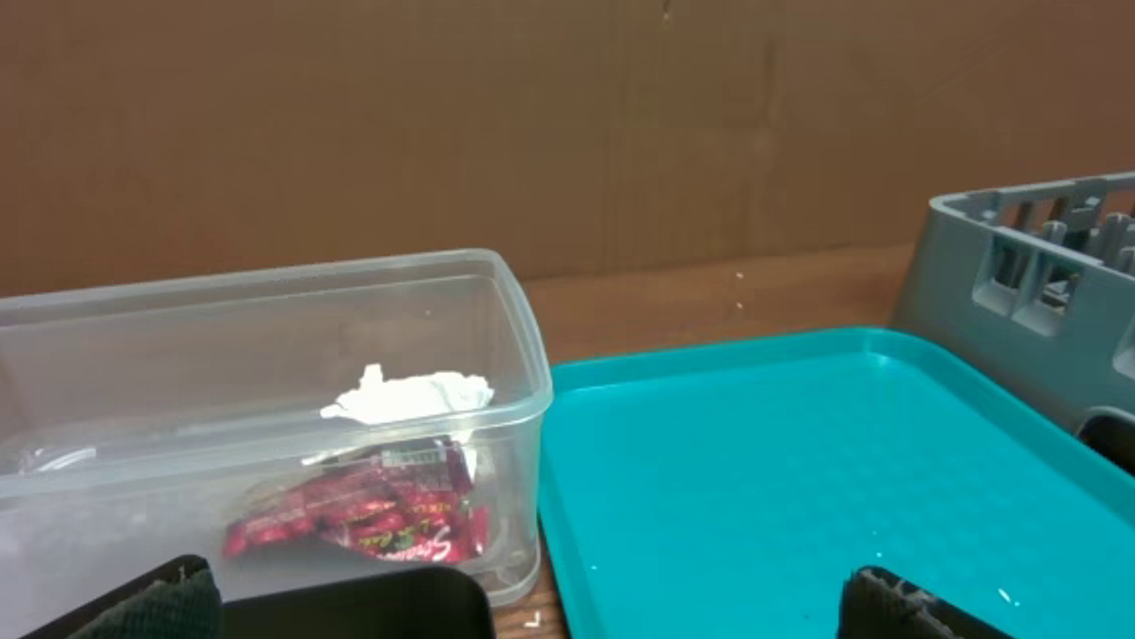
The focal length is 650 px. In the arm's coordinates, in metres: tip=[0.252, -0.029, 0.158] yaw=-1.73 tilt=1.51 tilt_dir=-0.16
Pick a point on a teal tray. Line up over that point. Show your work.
Teal tray: pixel (767, 463)
Spot straight below the gripper: below the image
Error right in the image ≈ 0.132 m
Error up in the image ≈ 0.233 m
Image right, in the arm's axes = (cos(yaw), sin(yaw)) = (cos(-1.73), sin(-1.73)) = (-0.159, -0.987)
Image up, in the arm's axes = (-sin(yaw), cos(yaw)) = (0.987, -0.159)
Move = error right × image right + error up × image up = 0.132 × (-0.159, -0.987) + 0.233 × (0.987, -0.159) = (0.209, -0.167) m
New position = tip + move = (0.252, -0.029) + (0.209, -0.167) = (0.461, -0.196) m
Distance to move = √(0.209² + (-0.167)²) = 0.268 m
Lined up before the move (within 0.02 m)? 0.268 ≥ 0.02, so no
